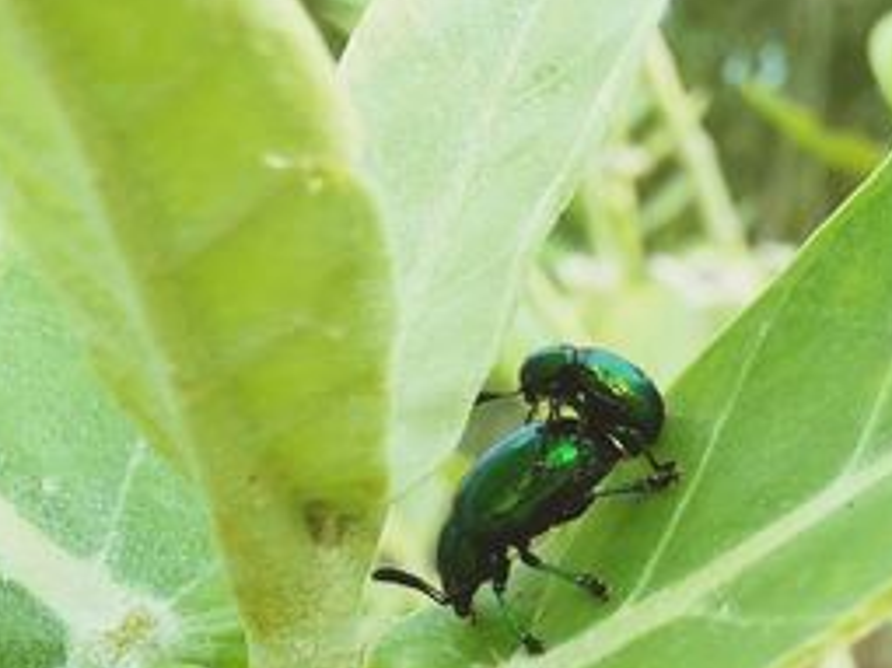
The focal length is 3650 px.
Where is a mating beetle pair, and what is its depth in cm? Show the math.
Location: (543, 477)
Edge pixels: (442, 603), (631, 365)
Size in the image = √((631 − 442)² + (603 − 365)²) = 304 px
True size ≈ 1.6 cm
Depth = focal length × true size ÷ size in the image = 3650 × 1.6 ÷ 304 = 19.2 cm
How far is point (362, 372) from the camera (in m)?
0.158
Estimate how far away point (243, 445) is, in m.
0.160
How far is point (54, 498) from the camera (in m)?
0.180
